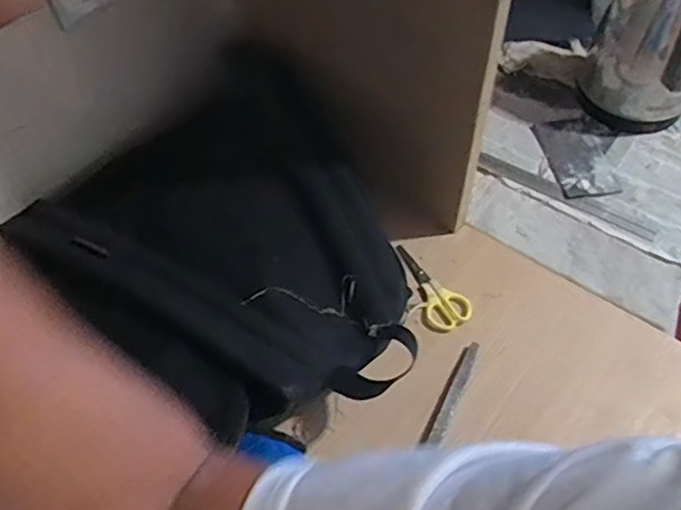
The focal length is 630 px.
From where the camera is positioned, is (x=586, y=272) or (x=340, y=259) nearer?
(x=340, y=259)

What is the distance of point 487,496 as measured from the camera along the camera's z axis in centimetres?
23.4

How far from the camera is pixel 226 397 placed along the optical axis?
568 mm

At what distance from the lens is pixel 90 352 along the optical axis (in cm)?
27.6

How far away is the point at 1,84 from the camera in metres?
0.635

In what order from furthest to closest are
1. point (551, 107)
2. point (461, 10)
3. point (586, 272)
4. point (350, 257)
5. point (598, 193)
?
point (551, 107) → point (598, 193) → point (586, 272) → point (350, 257) → point (461, 10)

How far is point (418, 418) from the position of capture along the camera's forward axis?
660 mm

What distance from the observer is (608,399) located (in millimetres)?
644

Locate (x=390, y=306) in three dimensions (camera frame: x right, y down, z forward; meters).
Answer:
(0.052, 0.052, 0.643)

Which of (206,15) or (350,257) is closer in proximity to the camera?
(350,257)

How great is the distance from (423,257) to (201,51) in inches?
14.07

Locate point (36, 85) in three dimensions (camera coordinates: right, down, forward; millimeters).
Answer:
(-312, -174, 664)

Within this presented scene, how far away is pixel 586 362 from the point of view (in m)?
0.665

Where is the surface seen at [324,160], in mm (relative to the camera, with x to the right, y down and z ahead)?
(-16, -98, 659)

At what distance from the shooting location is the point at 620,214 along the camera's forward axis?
2.578 ft

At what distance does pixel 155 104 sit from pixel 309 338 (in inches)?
13.42

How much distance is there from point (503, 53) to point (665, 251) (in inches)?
15.22

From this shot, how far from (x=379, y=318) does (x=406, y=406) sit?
10.1cm

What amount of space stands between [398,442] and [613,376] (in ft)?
0.774

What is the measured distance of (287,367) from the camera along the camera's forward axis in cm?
57.3

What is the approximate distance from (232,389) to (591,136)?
603mm

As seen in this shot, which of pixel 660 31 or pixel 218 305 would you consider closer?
pixel 218 305

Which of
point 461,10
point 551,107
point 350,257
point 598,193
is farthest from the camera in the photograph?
point 551,107
